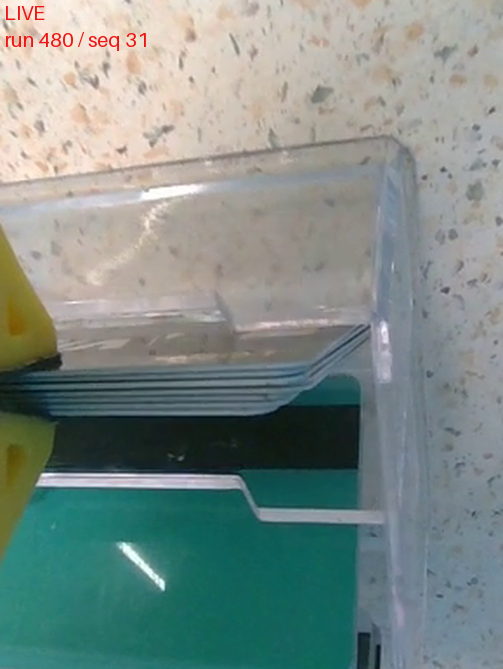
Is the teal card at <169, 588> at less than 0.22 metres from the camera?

yes

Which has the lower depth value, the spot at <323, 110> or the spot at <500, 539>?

the spot at <323, 110>

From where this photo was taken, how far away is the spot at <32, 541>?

around 0.120 metres

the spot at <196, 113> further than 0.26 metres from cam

no

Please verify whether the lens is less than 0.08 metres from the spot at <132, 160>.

no

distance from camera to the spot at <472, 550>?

around 0.167 metres

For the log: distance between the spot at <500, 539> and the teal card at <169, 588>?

around 0.092 metres

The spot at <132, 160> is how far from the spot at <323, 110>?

around 0.042 metres

